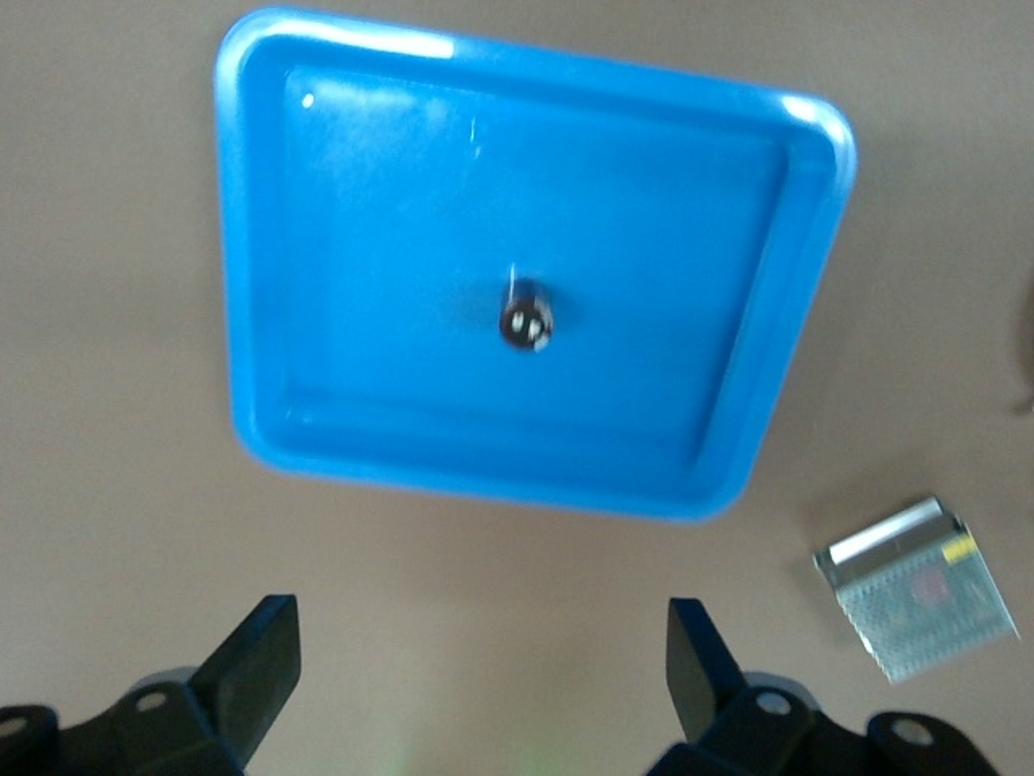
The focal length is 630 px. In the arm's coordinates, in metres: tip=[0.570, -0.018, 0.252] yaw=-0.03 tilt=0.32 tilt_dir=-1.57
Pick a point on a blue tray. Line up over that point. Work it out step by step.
Blue tray: pixel (411, 170)
Spot straight below the gripper: (500, 333)
Offset right in the picture: about -0.048 m
Offset up in the picture: about 0.099 m
Picture right, in the arm's axes = (cos(yaw), sin(yaw)) = (cos(-0.03), sin(-0.03)) = (1.000, -0.030)
Picture up, in the arm's axes = (-sin(yaw), cos(yaw)) = (0.030, 1.000)
Move = offset right * picture right + offset up * picture up = -0.048 * (1.000, -0.030) + 0.099 * (0.030, 1.000) = (-0.045, 0.100) m
Target = tip + move = (0.570, -0.018) + (-0.045, 0.100) = (0.525, 0.082) m
Length of the move = sqrt((-0.045)^2 + 0.100^2) = 0.110 m
Already lined up (within 0.02 m)? 0.110 >= 0.02, so no
